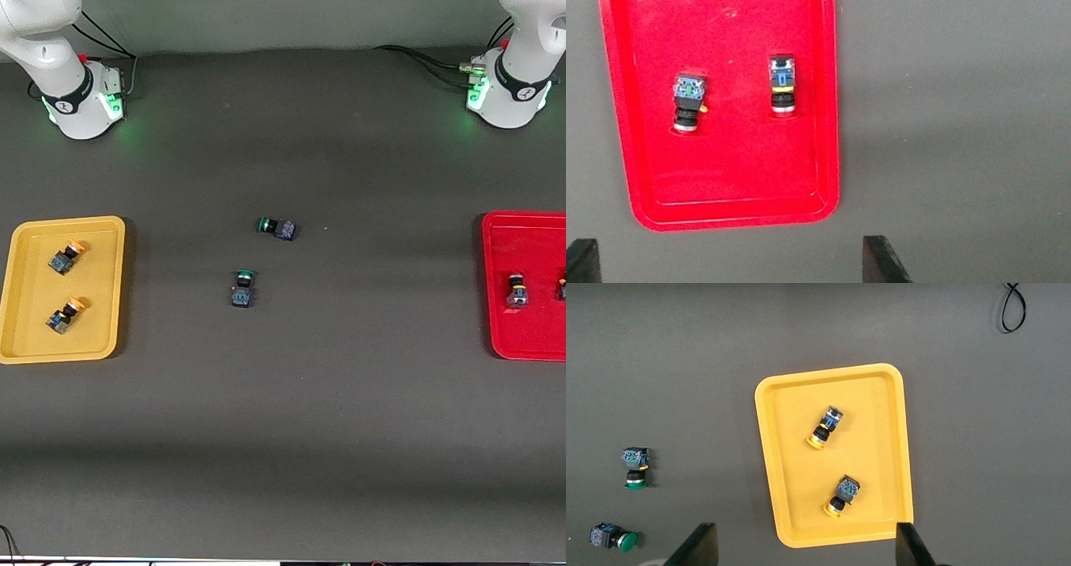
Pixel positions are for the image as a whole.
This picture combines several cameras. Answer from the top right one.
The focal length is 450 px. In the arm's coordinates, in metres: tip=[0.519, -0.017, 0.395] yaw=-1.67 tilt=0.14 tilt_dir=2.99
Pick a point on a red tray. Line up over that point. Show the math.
Red tray: pixel (734, 10)
Where the gripper would land: (754, 74)
Gap right in the picture: about -0.022 m
Gap up in the picture: about 0.078 m
Picture right, in the arm's axes = (cos(yaw), sin(yaw)) = (cos(-1.67), sin(-1.67)) = (-0.099, -0.995)
Picture up, in the arm's axes = (-sin(yaw), cos(yaw)) = (0.995, -0.099)
Move = gap right * picture right + gap up * picture up = -0.022 * (-0.099, -0.995) + 0.078 * (0.995, -0.099) = (0.080, 0.014) m
Target = tip + move = (0.519, -0.017) + (0.080, 0.014) = (0.599, -0.003) m
Distance to move = sqrt(0.080^2 + 0.014^2) = 0.081 m
Lined up already (within 0.02 m)? 0.081 >= 0.02, so no
